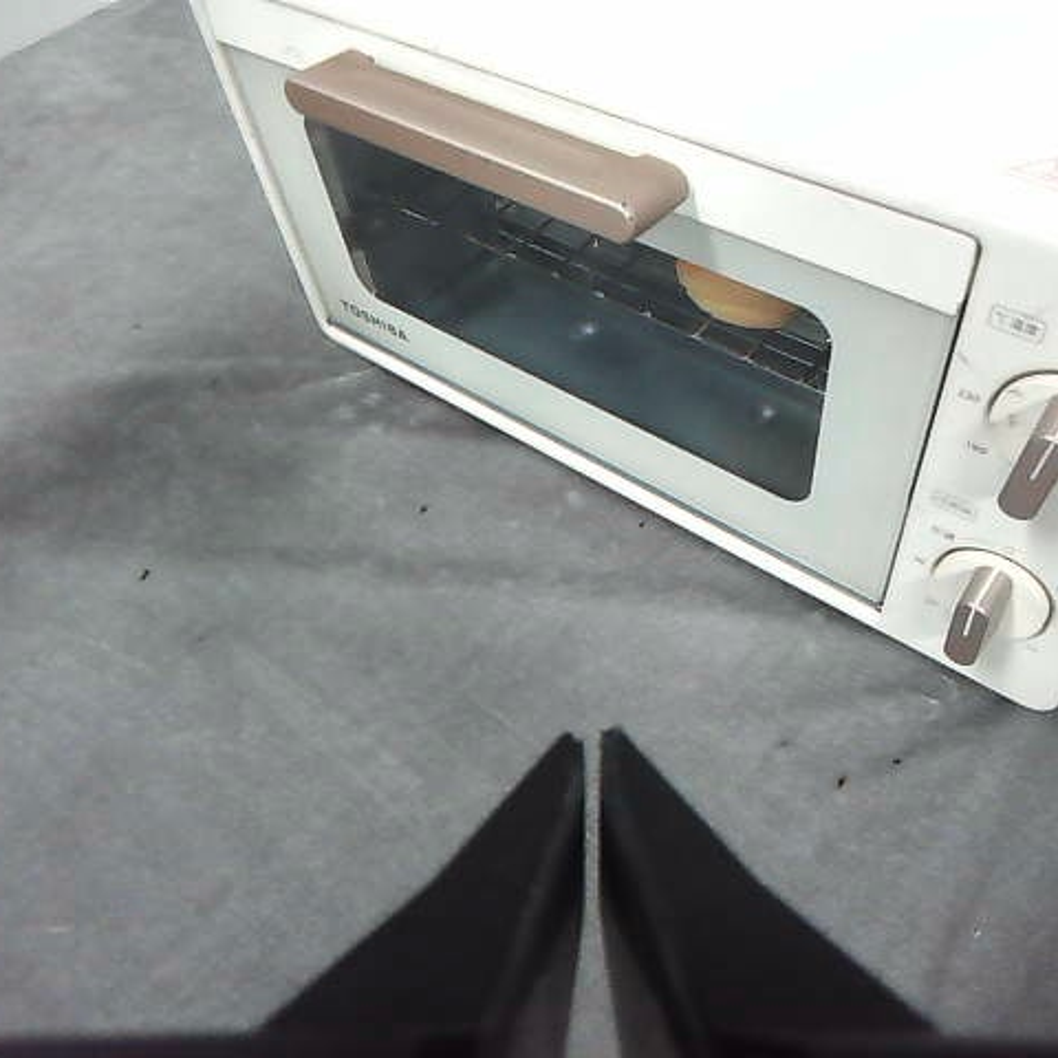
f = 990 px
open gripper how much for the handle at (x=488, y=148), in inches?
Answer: 1.0
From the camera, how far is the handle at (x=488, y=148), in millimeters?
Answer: 285
